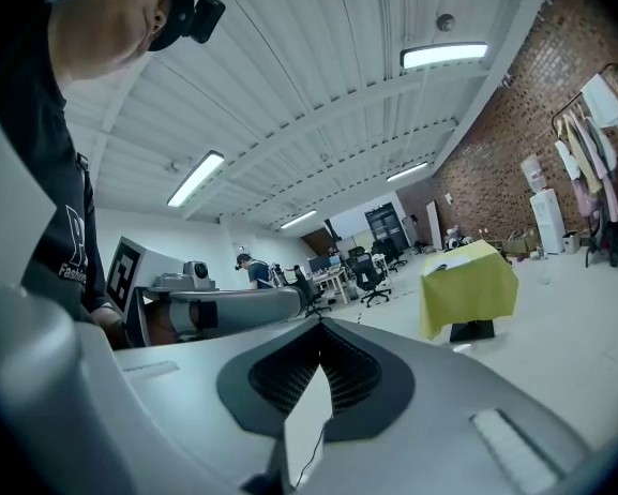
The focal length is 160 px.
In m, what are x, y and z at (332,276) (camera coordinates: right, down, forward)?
(0.537, 0.683, 3.679)

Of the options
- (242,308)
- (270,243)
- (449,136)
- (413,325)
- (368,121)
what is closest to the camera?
(242,308)

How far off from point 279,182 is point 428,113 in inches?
130.88

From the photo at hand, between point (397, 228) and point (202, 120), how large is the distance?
20.891ft

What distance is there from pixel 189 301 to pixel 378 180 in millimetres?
5312

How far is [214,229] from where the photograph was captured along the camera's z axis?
3.518 metres

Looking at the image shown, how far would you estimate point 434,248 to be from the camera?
17.667ft

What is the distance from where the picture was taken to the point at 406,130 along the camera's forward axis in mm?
2436

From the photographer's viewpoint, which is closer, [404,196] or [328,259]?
[328,259]

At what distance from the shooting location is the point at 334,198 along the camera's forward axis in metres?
4.891

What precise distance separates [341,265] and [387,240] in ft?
8.241

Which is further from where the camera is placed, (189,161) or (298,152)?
(298,152)

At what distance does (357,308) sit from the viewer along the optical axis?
3111 millimetres

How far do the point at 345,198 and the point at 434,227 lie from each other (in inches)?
147.11

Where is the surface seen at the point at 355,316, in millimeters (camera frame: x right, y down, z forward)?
(809, 1250, 2722)

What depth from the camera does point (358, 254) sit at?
298.8cm

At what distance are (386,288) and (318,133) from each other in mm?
3427

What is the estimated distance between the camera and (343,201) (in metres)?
4.822

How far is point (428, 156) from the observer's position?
3646mm

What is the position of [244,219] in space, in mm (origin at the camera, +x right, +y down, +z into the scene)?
(-1717, -743, 4169)

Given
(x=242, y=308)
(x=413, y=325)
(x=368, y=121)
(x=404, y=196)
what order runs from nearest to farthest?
(x=242, y=308) → (x=413, y=325) → (x=368, y=121) → (x=404, y=196)

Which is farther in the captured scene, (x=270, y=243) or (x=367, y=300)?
(x=270, y=243)

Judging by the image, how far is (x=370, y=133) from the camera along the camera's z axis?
2407 millimetres
